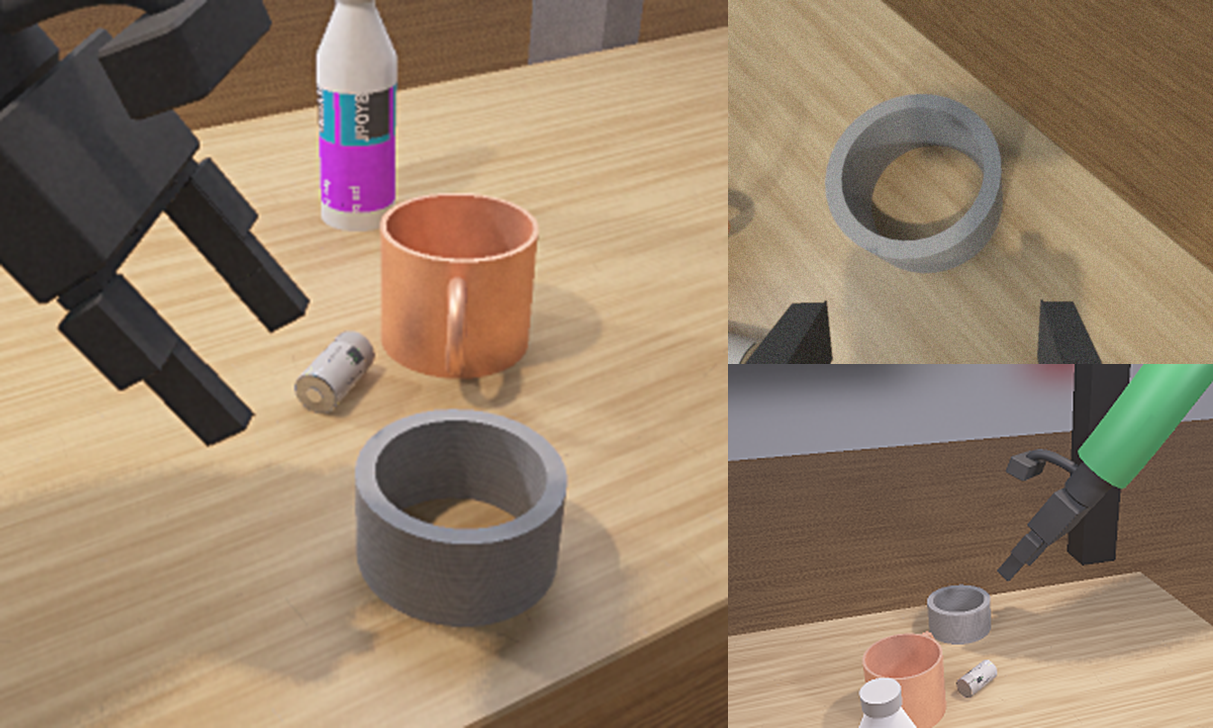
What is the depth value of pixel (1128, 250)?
22.6 cm

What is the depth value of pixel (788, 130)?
27.9 cm

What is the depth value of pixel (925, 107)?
21.9 cm

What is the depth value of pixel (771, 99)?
29.1 cm

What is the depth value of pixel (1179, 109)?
92.3 cm

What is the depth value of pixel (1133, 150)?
89.7 cm

